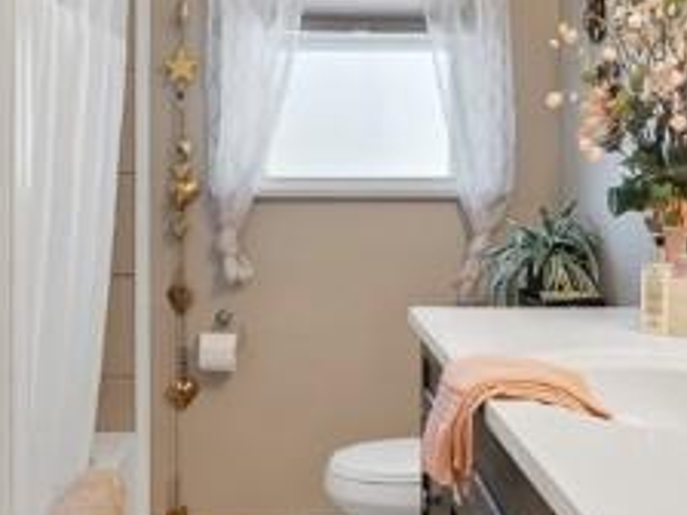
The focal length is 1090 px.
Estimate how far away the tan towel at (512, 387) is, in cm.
148.6
